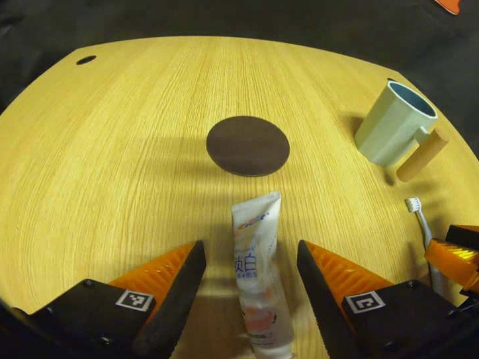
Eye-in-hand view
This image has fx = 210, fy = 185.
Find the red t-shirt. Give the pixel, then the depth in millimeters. not in view
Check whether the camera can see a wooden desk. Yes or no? yes
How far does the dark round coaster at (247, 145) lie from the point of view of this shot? 214 mm
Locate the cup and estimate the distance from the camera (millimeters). (391, 122), 189 mm
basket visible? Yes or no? no
